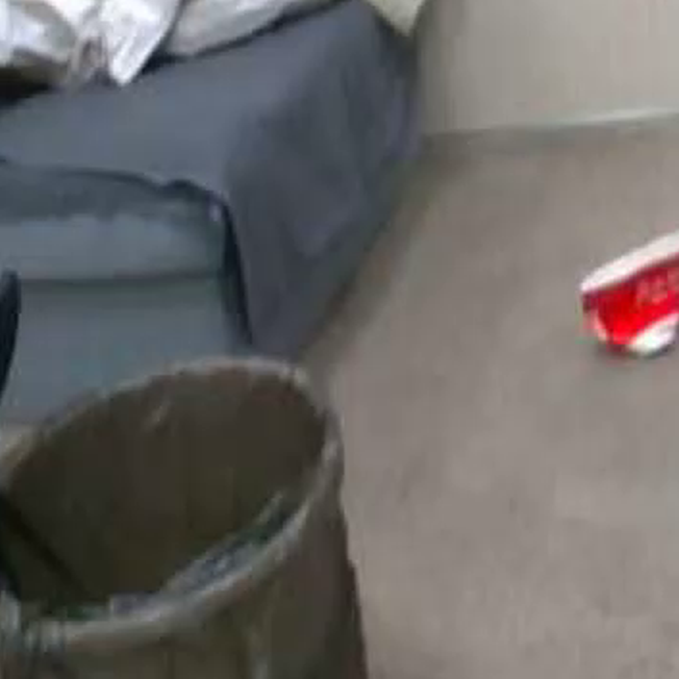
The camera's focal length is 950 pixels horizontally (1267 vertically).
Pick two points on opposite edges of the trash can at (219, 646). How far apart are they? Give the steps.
True span ≈ 21.9 cm
Edges: (1, 671), (360, 631)
Apparent span = √((360 − 1)² + (671 − 631)²) = 361 px
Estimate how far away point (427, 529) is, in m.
0.925
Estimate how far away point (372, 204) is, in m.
1.405
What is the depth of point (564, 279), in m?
1.228
